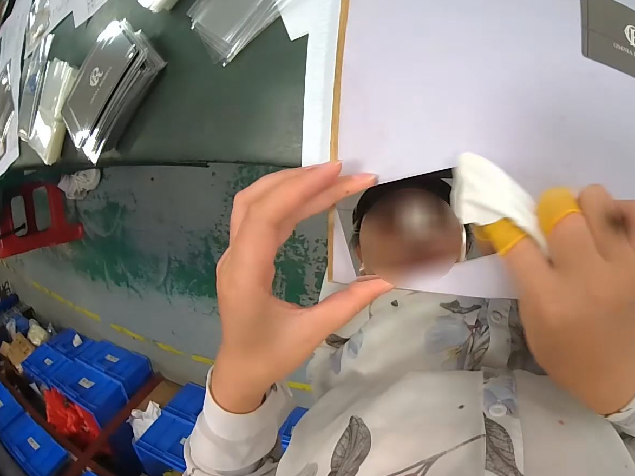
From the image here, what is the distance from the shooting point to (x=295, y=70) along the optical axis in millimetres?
191

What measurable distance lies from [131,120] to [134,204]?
1103 mm

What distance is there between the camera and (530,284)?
0.425 ft

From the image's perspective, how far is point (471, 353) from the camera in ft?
0.85

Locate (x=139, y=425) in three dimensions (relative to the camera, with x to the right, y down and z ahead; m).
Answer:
(-0.862, 0.813, 1.186)

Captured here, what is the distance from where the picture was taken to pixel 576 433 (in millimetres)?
135

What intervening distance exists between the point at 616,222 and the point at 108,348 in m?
1.95

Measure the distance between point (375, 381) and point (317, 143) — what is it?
21.7cm

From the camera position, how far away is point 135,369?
131.9 cm

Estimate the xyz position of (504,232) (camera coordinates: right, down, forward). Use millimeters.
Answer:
(89, -4, 141)

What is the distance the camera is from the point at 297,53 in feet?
0.61

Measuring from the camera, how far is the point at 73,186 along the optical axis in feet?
3.88

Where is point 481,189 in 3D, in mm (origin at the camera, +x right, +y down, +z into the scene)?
(80, -25, 149)

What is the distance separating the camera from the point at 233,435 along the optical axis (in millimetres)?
217

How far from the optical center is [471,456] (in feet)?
0.51
